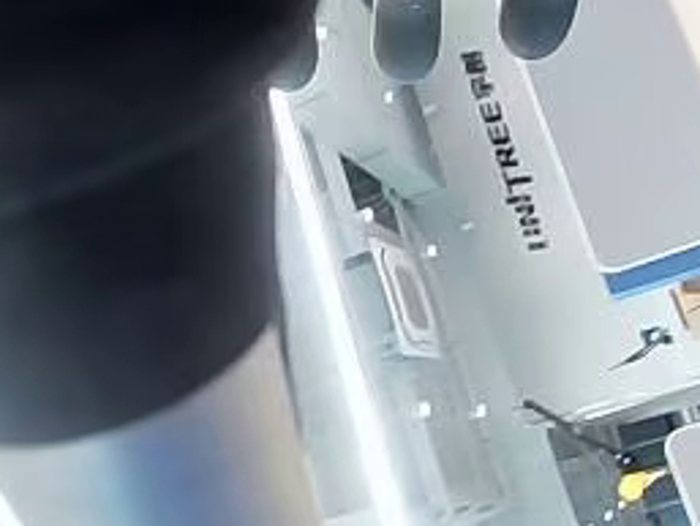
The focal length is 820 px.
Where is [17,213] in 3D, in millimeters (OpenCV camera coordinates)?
(-27, -4, 65)

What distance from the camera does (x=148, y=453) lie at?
0.266 ft

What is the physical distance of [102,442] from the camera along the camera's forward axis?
3.13 inches

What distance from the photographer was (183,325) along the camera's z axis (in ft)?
0.25

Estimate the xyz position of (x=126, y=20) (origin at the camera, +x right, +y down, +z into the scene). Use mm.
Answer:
(-16, -17, 59)

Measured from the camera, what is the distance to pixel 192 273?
0.242ft

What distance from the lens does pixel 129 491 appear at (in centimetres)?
8.2

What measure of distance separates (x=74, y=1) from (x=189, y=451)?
0.04 metres

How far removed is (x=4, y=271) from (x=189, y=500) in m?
0.03

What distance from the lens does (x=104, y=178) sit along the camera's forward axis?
0.217ft

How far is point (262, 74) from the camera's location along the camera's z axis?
0.214 feet

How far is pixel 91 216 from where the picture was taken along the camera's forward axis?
6.8 centimetres

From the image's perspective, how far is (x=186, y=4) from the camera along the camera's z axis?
0.06 meters

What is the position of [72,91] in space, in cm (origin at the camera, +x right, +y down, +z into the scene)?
(-2.1, -1.3, 6.1)
